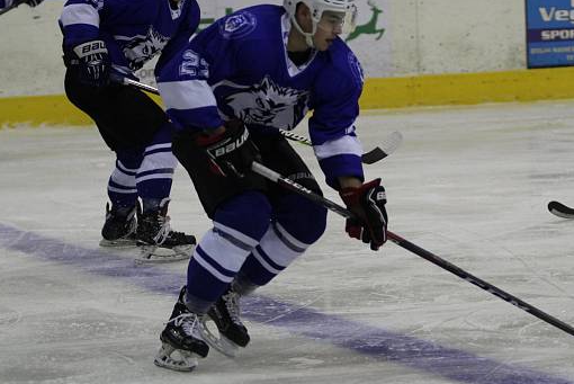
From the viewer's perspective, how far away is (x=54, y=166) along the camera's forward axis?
14.7m

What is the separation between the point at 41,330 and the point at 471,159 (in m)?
7.03

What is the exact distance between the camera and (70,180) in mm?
13478

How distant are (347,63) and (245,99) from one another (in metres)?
0.24

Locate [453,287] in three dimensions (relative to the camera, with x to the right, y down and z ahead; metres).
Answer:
(0.44, 0.26, 7.87)

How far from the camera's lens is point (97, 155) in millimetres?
15495

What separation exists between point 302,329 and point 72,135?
36.4ft

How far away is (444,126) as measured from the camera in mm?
17240

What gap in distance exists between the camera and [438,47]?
19976 millimetres

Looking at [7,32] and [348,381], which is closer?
[348,381]

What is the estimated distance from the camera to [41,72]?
18953 mm

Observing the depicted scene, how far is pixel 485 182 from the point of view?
12.3 metres

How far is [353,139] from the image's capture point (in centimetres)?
626

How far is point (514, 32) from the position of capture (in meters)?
20.1

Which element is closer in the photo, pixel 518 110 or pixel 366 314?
pixel 366 314

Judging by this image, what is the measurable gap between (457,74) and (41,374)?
46.1ft

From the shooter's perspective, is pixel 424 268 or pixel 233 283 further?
pixel 424 268

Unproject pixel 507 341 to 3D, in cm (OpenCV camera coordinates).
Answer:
(49, 33, 652)

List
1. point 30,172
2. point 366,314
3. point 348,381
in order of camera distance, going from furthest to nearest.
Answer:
point 30,172, point 366,314, point 348,381

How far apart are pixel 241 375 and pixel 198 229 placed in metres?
4.43

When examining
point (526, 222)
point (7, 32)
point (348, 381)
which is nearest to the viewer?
point (348, 381)

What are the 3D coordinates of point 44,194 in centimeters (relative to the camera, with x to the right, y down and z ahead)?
(-103, 1, 1256)

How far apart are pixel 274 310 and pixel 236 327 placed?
3.22 ft
